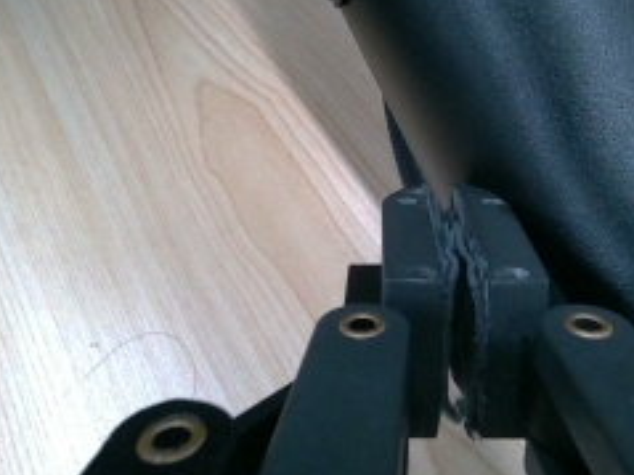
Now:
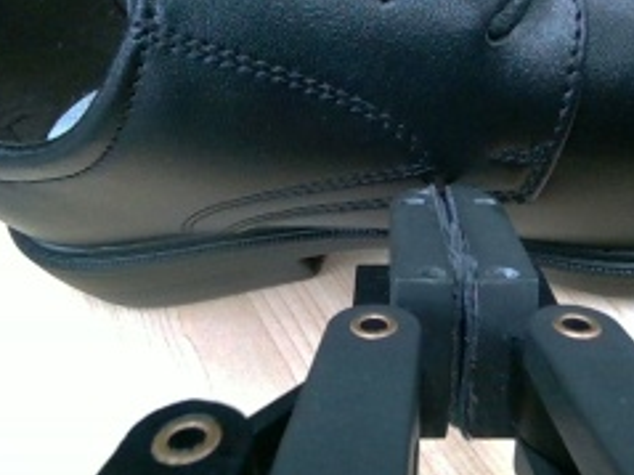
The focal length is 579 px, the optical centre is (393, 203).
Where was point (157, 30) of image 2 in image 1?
out of view
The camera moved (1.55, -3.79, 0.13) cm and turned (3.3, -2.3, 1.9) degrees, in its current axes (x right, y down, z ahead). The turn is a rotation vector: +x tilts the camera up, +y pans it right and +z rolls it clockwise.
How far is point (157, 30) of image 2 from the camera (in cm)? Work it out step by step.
Same point in image 1: out of view, so can't triangulate
Depth by eye: about 8.9 cm
